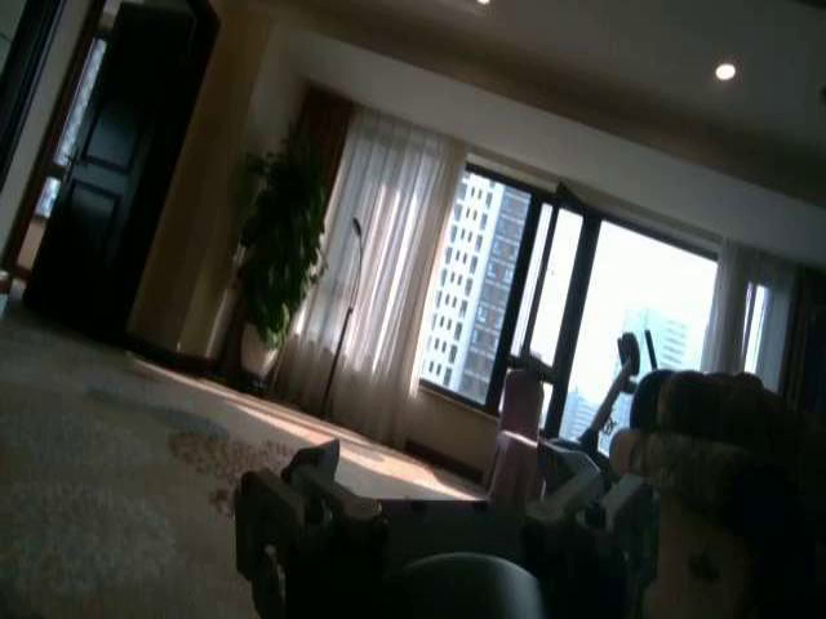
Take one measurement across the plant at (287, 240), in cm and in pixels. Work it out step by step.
Actual size: about 61.0 cm
Edges: (240, 236), (319, 243)
Apparent size = sqrt((319 - 240)^2 + (243 - 236)^2) = 79 px
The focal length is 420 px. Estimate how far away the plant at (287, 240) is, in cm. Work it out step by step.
Distance = focal length * actual size / apparent size = 420 * 61.0 / 79 = 324.3 cm
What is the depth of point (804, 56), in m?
2.32
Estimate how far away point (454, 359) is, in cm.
413.2
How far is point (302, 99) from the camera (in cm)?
406.7
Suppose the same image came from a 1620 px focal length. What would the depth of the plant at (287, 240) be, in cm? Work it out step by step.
Distance = focal length * actual size / apparent size = 1620 * 61.0 / 79 = 1250.9 cm
